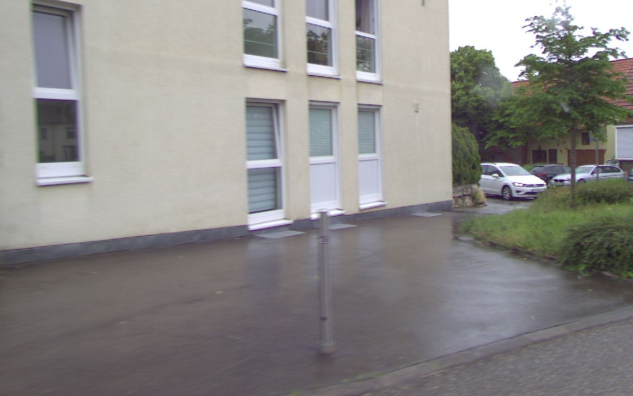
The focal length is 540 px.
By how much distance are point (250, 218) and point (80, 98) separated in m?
3.45

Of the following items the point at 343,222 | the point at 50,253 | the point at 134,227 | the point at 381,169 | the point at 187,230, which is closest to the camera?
the point at 50,253

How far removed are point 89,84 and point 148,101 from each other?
89 cm

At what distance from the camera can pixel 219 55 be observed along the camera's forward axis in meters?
8.81

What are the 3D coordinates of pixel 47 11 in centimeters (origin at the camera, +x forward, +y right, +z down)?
(705, -350, -235)

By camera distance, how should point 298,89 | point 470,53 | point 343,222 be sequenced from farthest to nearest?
1. point 470,53
2. point 343,222
3. point 298,89

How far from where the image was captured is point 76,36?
23.5 feet

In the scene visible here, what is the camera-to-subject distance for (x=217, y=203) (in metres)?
8.97

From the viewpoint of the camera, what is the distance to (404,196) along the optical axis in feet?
44.1

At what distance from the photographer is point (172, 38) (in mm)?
8117

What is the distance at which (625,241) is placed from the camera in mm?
6254

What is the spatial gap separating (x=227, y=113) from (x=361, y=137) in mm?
4103

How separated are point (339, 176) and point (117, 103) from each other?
17.1 ft

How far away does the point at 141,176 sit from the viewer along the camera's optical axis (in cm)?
788

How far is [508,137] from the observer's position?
45.3 m

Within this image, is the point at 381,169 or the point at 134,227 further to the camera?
the point at 381,169

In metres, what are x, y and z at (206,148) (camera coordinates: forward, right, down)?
(8.71, -1.77, -0.77)

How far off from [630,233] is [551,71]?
5.85 metres

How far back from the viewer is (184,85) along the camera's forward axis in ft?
27.4

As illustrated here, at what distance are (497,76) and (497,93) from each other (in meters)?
2.21

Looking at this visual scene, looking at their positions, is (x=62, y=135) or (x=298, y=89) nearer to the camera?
(x=62, y=135)

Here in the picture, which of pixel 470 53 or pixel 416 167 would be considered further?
pixel 470 53

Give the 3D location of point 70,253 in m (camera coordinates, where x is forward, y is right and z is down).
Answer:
(7.11, -3.13, 0.67)
